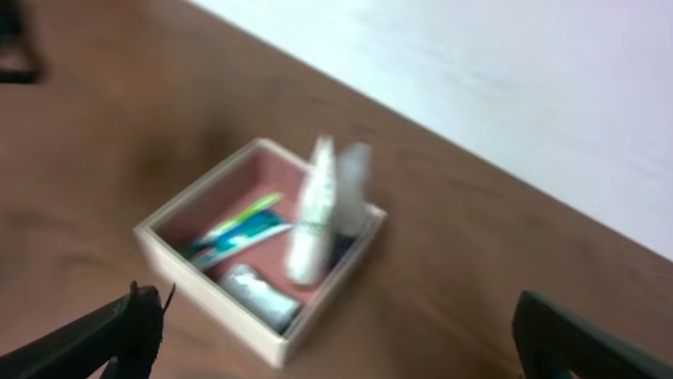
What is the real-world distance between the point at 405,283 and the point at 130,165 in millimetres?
435

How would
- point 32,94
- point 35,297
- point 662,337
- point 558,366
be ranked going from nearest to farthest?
point 558,366 < point 35,297 < point 662,337 < point 32,94

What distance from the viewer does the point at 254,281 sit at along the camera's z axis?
1.464ft

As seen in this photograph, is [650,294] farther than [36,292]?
Yes

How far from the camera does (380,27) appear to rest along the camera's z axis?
650 mm

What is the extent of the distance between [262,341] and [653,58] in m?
0.61

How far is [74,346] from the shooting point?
6.8cm

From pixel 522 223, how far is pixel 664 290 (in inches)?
9.08

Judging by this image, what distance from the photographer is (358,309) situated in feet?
1.49

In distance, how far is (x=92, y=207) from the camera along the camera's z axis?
47.5 centimetres

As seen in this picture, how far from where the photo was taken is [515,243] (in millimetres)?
569

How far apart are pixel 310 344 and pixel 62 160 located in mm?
440

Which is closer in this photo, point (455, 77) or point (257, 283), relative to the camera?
point (257, 283)

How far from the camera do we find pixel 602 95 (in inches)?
20.71

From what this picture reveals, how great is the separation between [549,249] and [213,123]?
1.954ft

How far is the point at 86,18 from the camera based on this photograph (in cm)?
75.2

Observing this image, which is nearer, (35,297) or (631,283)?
(35,297)

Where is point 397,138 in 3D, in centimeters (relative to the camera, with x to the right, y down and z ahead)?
(11.7, -9.7, 68.3)

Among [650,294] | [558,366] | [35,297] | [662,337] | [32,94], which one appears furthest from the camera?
[32,94]

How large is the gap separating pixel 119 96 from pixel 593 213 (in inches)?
33.98

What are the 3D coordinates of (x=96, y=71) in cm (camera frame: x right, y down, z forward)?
(-44.1, -21.7, 64.9)

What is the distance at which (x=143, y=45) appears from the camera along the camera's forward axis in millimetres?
725

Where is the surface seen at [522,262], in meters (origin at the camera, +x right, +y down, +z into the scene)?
(0.285, 0.111, 0.547)
